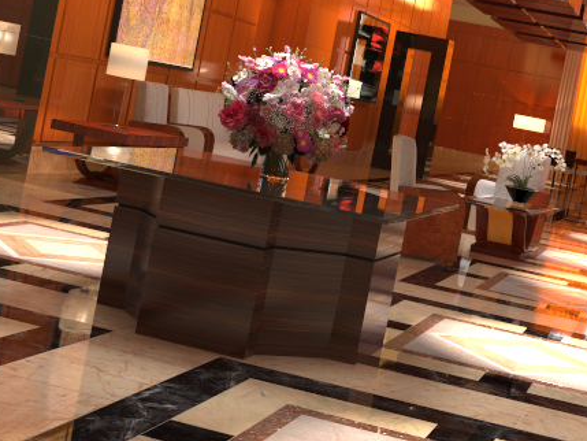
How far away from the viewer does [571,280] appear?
1037 cm

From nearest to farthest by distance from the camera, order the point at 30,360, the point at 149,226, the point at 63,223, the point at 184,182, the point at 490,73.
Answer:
the point at 30,360 → the point at 184,182 → the point at 149,226 → the point at 63,223 → the point at 490,73

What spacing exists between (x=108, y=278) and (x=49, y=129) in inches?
217

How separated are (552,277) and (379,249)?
16.5ft

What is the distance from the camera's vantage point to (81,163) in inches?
426

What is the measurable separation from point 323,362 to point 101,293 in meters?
1.18

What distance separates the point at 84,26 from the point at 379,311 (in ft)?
20.9

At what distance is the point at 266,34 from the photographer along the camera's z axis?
16955 mm

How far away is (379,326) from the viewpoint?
19.7 feet

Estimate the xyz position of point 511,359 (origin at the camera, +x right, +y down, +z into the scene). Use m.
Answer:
(1.16, 0.74, 6.43)

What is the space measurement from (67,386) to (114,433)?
52 cm

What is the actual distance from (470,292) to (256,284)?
3525 mm

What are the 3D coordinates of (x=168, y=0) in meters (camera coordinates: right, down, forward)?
(-1.30, -2.31, 12.84)

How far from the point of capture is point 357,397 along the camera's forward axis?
5.07 m

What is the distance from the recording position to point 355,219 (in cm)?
563

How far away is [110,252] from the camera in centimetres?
602

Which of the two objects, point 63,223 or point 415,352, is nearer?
point 415,352

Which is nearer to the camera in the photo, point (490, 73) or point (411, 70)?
point (411, 70)

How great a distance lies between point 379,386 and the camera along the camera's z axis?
5329 mm

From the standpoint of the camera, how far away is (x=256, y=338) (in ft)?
18.1

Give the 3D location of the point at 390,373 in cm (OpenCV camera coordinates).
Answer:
(45, 70, 563)

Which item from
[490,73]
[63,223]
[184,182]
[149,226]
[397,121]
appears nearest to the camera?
[184,182]

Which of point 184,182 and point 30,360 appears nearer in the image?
point 30,360
